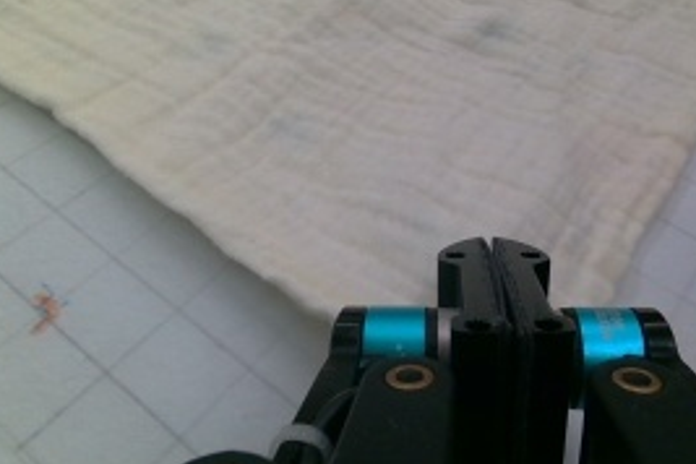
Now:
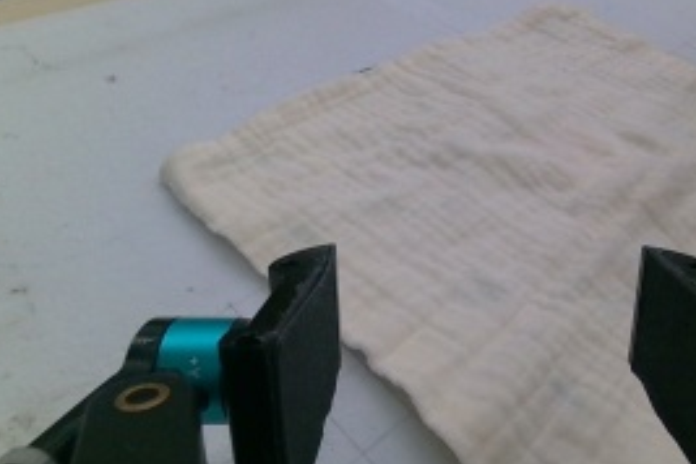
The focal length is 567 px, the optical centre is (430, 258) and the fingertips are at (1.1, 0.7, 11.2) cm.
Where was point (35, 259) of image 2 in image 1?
out of view
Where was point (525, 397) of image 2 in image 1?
[236, 136]
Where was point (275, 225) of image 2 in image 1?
out of view
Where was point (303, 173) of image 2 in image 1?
out of view
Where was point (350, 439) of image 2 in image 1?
[41, 198]
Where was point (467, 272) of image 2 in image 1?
[193, 29]
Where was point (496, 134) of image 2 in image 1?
out of view
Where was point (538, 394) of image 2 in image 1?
[253, 134]
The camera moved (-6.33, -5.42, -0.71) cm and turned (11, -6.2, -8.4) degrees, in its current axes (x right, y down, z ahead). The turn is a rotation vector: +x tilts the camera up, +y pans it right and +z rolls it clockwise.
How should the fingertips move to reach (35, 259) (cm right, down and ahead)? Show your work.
In image 1: out of view, so can't triangulate
Depth by eye ≈ 20.3 cm
Right of the camera ≈ -14.3 cm
Down from the camera ≈ 0.0 cm
From the fingertips = (right, down, depth) - fingertips = (-14.3, 0.0, 20.3) - (1.1, 0.7, 11.2) = (-15.4, -0.7, 9.1) cm
Would the fingertips close on that exact spot? no
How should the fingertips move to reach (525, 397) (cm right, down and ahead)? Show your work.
In image 1: (236, 136)
Lens distortion: small
Without the rotation = (236, 136) rotated by (-11, 6.2, 8.4) degrees = (317, 227)
Disparity in x = 317 - 525 = -208 px
Pixels from centre = 317 - 430 = -113 px
Depth = (focal length · move right - pixels from centre · move ahead) / disparity = (567 · (-6.33) - (-113) · (-0.71)) / (-208) = (-3589.11 - 80.23) / (-208) = -3669.34 / (-208) = 17.6 cm
Right of the camera = (x - centre x) · depth / focal length = (525 - 430) · 17.6 / 567 = 2.9 cm
Down from the camera = (y - centre y) · depth / focal length = (397 - 258) · 17.6 / 567 = 4.3 cm
From the fingertips = (right, down, depth) - fingertips = (2.9, 4.3, 17.6) - (1.1, 0.7, 11.2) = (1.8, 3.6, 6.4) cm
Would the fingertips close on that exact spot? no
